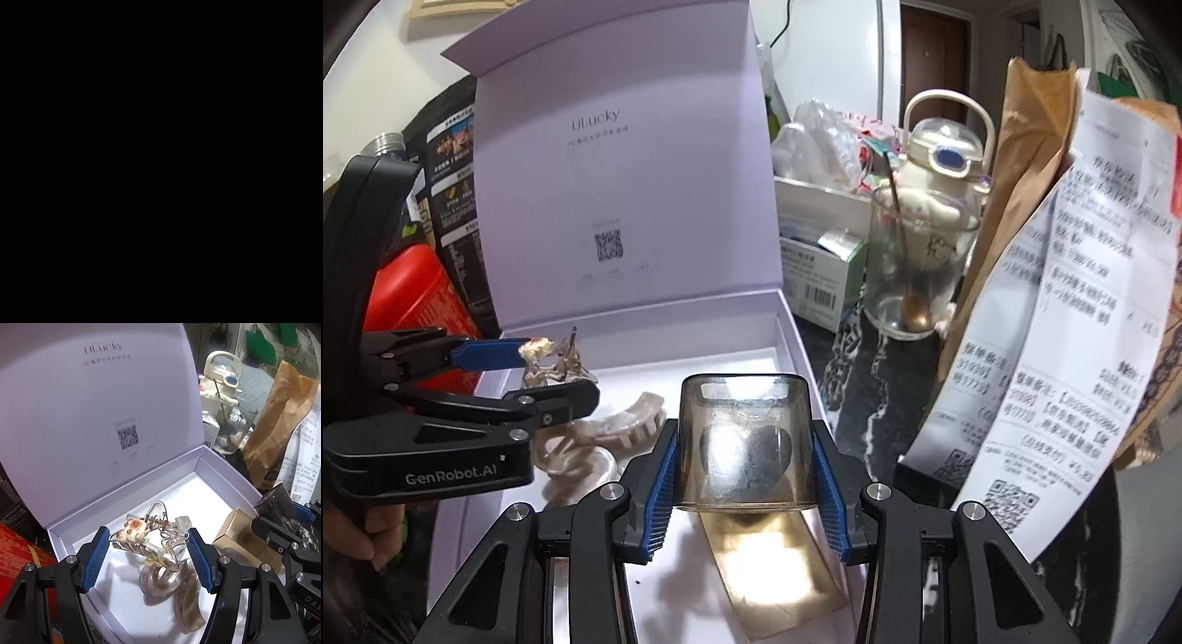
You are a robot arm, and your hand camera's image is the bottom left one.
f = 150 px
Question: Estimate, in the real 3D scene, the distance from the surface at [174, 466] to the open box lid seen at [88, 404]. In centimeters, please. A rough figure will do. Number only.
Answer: 12

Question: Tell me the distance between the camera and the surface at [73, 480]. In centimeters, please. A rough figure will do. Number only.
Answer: 11

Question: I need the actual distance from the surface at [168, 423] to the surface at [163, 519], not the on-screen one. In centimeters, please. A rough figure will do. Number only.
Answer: 10

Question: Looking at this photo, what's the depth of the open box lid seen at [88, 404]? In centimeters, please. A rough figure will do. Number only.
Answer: 10

